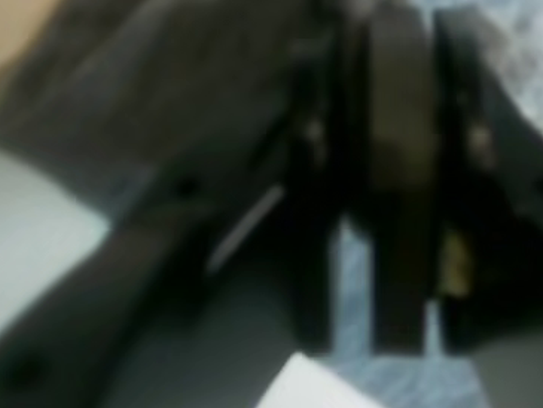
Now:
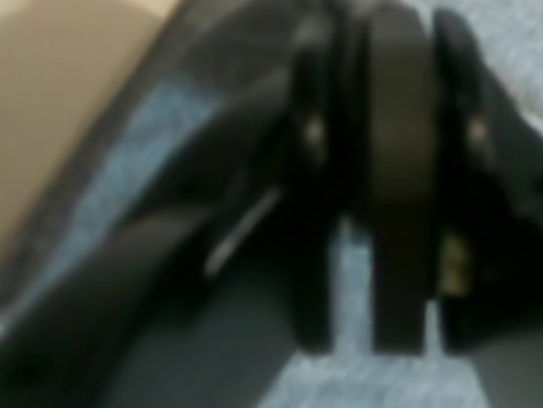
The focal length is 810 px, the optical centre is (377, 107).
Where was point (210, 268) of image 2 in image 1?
on the gripper
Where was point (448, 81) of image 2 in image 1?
on the gripper
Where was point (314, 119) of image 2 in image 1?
on the gripper
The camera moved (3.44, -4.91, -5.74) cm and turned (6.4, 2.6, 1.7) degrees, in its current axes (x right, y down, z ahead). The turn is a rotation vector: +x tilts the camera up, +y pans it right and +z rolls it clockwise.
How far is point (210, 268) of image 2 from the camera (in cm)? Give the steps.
In image 1: it moves with the camera, so can't triangulate
Depth ≈ 7.7 cm
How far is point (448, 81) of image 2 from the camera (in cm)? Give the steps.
In image 1: it moves with the camera, so can't triangulate
Depth ≈ 10.3 cm
